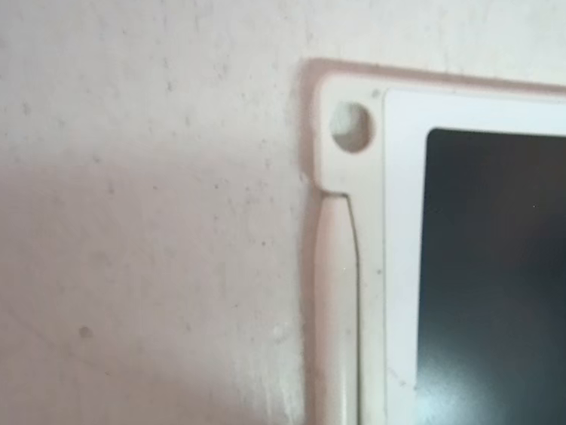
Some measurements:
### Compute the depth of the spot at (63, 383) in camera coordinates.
Around 8.7cm.

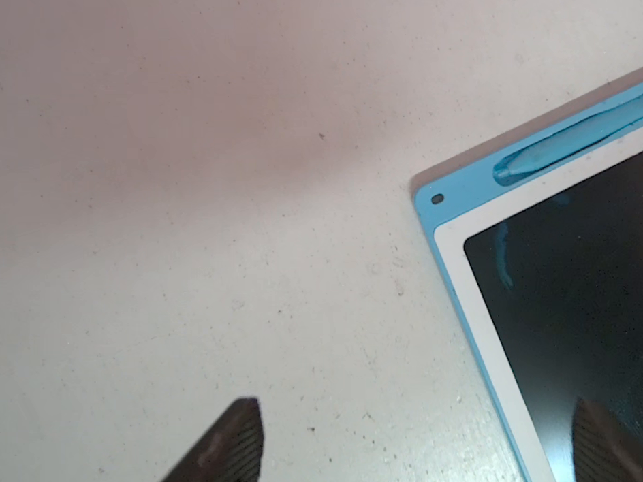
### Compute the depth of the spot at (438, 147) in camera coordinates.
Around 17.0cm.

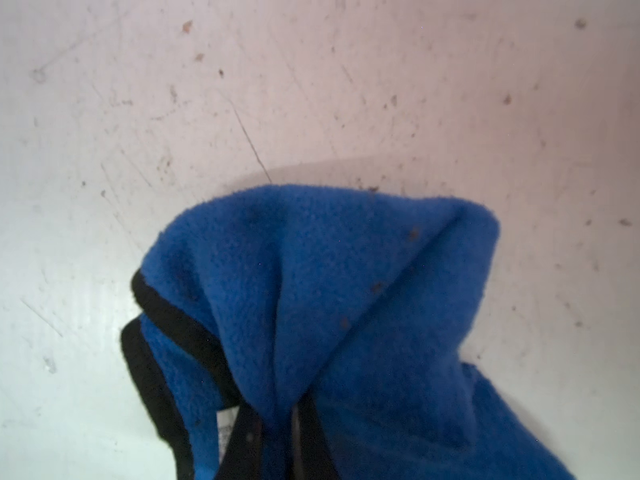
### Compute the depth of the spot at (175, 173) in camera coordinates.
Around 8.5cm.

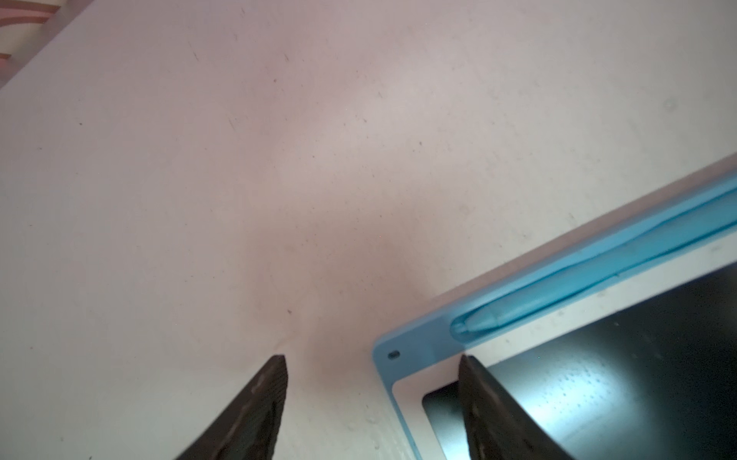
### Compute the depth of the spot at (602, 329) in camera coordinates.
Around 9.3cm.

